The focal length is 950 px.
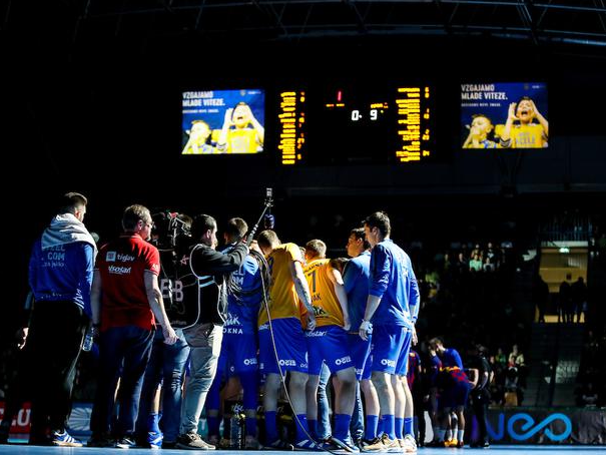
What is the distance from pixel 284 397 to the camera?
1191 cm

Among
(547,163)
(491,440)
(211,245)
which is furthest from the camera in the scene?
(547,163)

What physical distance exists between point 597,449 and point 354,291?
263 inches

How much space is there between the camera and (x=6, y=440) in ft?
26.8

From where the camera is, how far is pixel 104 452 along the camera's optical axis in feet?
23.4

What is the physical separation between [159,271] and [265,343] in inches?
55.7

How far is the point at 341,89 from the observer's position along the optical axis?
1866cm

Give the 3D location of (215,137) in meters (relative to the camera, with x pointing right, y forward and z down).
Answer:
(-1.89, 20.60, -1.94)

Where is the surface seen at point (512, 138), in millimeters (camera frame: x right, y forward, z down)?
(4510, 20380, -1910)

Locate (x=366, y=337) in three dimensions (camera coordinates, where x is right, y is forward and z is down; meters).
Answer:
(0.59, 8.88, 1.03)

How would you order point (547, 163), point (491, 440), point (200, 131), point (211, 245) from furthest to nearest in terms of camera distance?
1. point (547, 163)
2. point (200, 131)
3. point (491, 440)
4. point (211, 245)

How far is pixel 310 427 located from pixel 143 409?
1587mm

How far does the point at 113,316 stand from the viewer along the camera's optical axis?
802cm

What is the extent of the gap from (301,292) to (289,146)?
1021 cm

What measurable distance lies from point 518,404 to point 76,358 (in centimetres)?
1442

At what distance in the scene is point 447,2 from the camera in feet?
73.0

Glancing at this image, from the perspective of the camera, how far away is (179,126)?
68.0 ft

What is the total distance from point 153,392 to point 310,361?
1528 millimetres

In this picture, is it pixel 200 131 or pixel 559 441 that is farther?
pixel 200 131

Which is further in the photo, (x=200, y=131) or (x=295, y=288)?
(x=200, y=131)

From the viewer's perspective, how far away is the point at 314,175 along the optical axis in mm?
26795

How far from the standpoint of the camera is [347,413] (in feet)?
29.2

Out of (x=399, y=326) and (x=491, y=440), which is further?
(x=491, y=440)
